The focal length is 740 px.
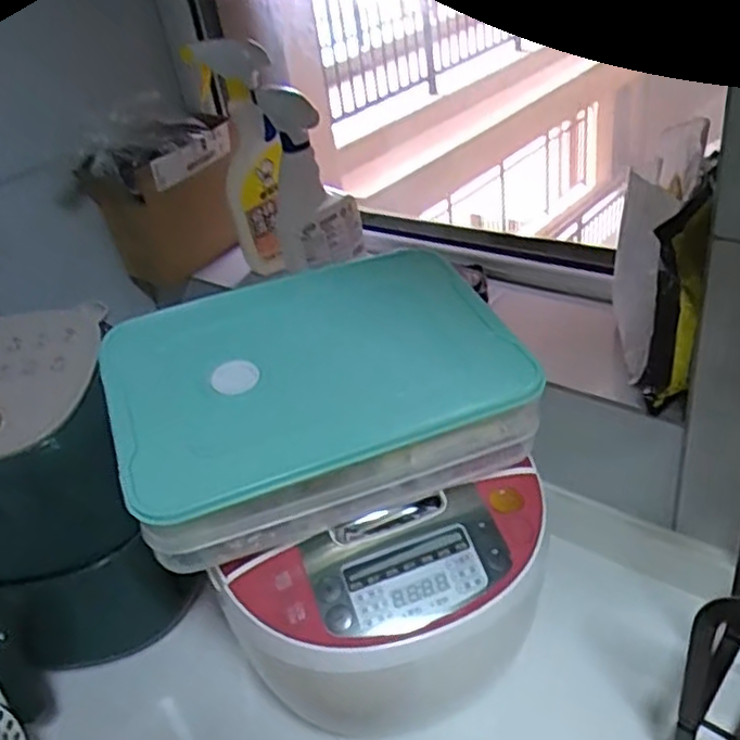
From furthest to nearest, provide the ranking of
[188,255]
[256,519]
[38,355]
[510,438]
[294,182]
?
[188,255]
[294,182]
[38,355]
[510,438]
[256,519]

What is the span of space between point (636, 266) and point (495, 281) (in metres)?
0.201

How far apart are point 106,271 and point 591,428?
2.344ft

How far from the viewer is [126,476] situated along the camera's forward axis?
44.9 centimetres

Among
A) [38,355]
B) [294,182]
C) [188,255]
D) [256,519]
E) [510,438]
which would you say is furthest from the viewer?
[188,255]

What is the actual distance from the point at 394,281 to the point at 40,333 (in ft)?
1.008

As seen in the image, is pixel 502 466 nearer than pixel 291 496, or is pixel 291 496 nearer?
pixel 291 496

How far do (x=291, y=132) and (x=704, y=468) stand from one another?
52.4 cm

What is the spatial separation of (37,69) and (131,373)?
613 millimetres

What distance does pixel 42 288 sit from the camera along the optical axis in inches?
37.83

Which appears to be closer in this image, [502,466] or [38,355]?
[502,466]

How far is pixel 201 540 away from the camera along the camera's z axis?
455 millimetres

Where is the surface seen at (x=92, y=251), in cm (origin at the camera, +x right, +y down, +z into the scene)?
(-39.2, -16.8, 104.4)

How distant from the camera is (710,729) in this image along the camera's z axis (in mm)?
567

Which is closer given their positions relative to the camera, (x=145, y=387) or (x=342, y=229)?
(x=145, y=387)

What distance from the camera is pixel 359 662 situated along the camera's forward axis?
0.459 metres

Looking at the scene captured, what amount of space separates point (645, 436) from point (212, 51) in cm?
60.2

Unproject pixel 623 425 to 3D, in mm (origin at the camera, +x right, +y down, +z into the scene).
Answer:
(250, 55, 728)

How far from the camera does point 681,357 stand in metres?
0.570

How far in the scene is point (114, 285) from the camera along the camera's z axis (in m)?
1.088

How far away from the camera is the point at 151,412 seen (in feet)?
1.590

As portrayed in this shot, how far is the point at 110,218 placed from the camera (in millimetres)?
890

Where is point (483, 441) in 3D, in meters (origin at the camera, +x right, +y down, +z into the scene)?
(0.076, 0.047, 0.493)
